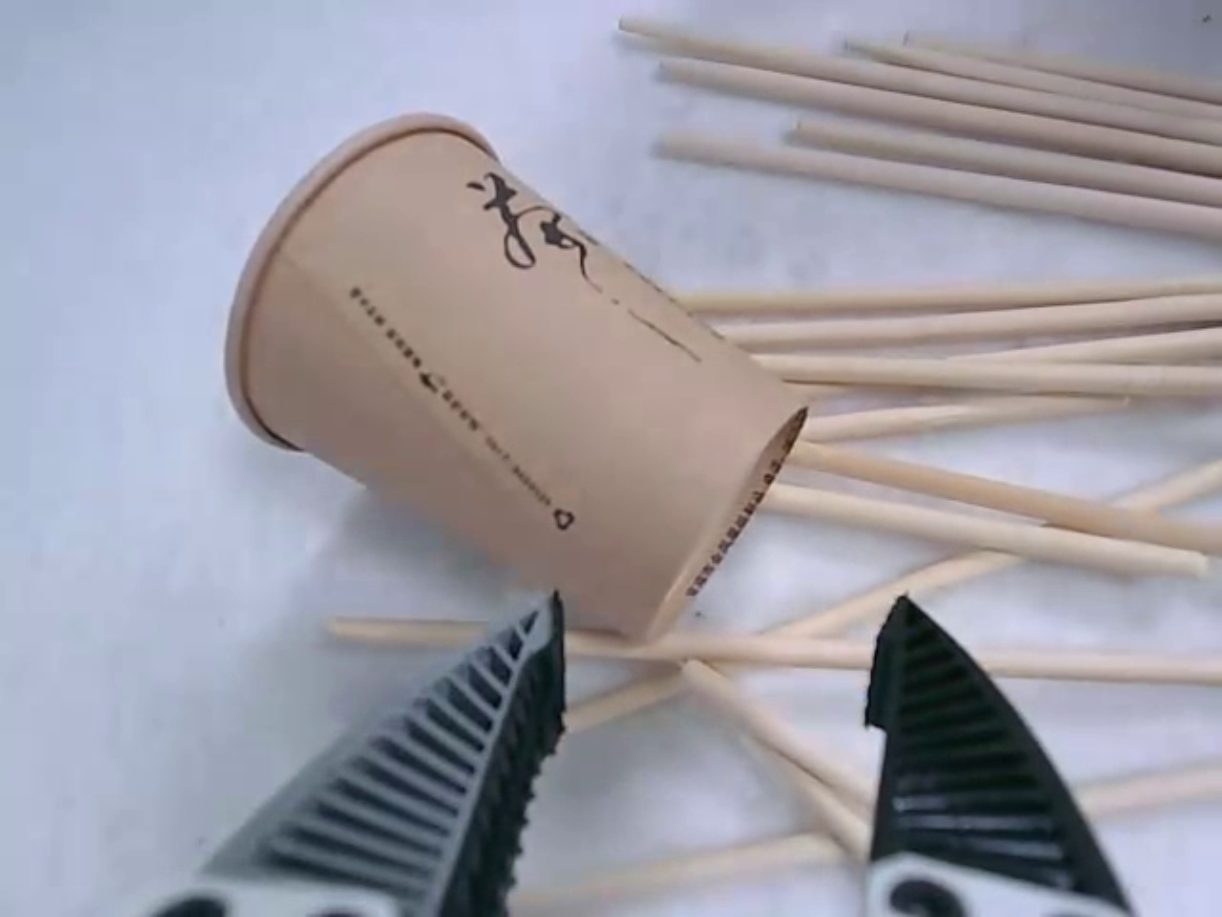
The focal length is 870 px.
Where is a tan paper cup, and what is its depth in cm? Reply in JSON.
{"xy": [434, 335], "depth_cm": 12.3}
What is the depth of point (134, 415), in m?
0.212
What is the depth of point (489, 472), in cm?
12.2
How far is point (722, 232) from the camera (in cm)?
19.3
